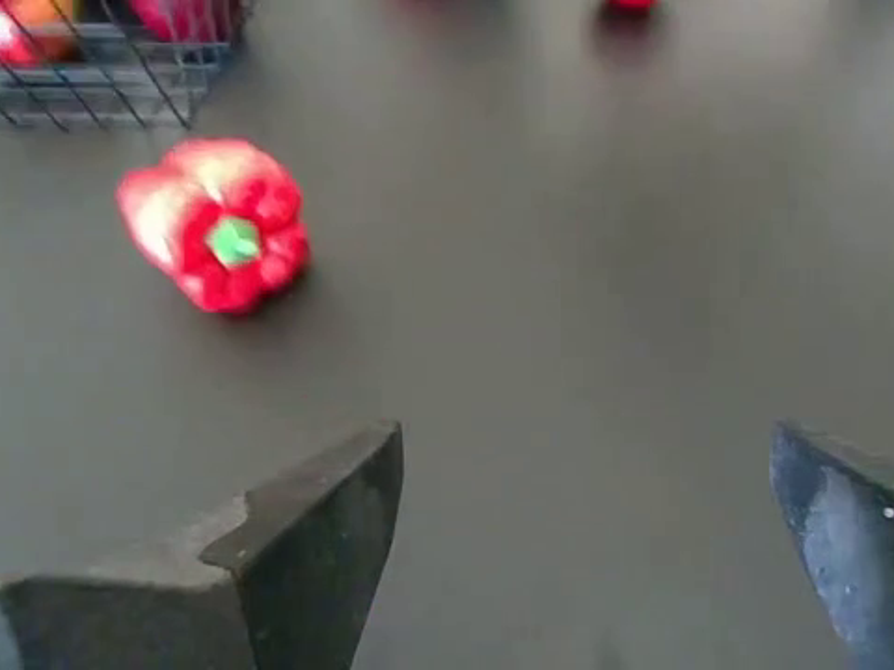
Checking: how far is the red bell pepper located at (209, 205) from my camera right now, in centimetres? 23.8 centimetres
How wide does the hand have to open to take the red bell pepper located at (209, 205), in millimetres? 64 millimetres
